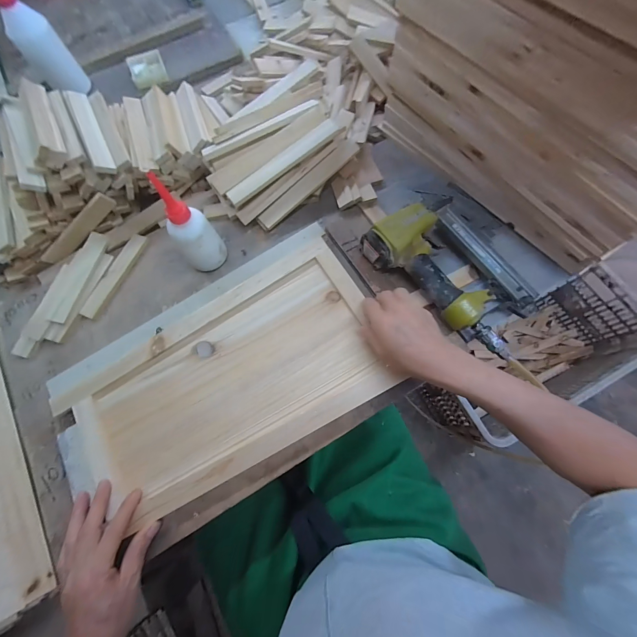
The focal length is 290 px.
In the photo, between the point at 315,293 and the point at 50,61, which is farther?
the point at 50,61

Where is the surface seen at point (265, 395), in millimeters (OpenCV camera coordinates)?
(-73, 107, 395)

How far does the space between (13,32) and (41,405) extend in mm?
641

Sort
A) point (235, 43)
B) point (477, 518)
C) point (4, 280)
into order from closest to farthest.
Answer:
point (4, 280), point (235, 43), point (477, 518)

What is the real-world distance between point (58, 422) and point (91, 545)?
17.7cm

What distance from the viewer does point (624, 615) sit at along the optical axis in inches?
7.24

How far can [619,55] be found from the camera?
0.835 feet

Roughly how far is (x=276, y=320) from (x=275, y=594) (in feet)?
1.158

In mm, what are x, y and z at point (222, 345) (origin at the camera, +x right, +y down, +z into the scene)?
(-143, 40, 425)

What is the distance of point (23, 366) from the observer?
0.433 m

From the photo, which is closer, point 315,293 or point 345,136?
point 315,293

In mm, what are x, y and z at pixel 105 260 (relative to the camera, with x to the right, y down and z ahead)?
(-354, -97, 478)

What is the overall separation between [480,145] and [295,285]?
1.122 ft

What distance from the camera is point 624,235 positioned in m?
0.335

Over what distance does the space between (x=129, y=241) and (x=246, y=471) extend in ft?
1.392

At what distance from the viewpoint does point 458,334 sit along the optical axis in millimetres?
426

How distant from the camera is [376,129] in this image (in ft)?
1.868

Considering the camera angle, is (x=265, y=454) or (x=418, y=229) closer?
(x=265, y=454)

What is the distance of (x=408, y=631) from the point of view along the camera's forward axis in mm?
201

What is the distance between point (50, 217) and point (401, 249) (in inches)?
21.50

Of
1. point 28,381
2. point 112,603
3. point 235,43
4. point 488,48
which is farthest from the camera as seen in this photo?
point 235,43

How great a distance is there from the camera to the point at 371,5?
588 millimetres

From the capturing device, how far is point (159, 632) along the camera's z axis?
503 millimetres
